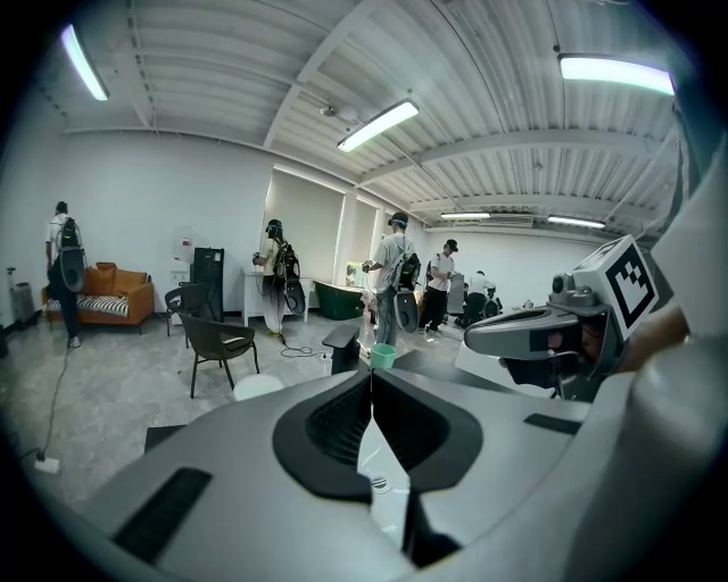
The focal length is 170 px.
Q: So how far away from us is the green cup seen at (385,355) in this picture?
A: Looks like 16.6in.
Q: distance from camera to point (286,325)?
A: About 94.0in from the camera.
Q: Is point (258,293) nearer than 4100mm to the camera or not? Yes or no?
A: yes
